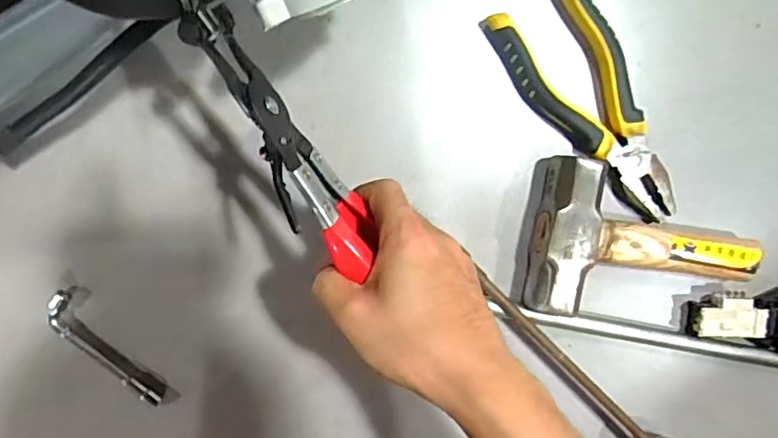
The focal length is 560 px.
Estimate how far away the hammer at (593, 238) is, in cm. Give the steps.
Edges: (521, 241), (762, 247)
Actual size across the line of sight ≈ 17.7 cm
Apparent size = √((762 - 521)² + (247 - 241)²) = 241 px
Depth = focal length × actual size / apparent size = 560 × 17.7 / 241 = 41.1 cm
